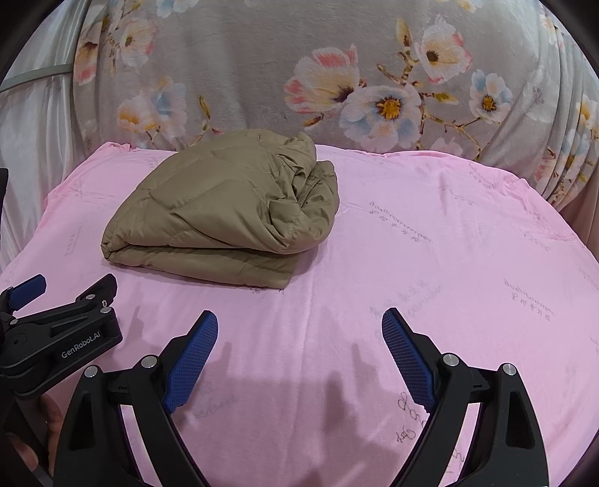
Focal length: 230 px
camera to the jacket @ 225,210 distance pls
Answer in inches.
Estimated at 7.1 in.
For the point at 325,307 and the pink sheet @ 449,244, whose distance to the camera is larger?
Looks like the pink sheet @ 449,244.
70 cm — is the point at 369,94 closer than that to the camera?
Yes
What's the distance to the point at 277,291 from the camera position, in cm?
Approximately 20.8 cm.
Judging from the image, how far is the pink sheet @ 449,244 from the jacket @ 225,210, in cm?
About 28.2 cm, straight-line.
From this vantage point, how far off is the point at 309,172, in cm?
Maybe 26.9 cm.
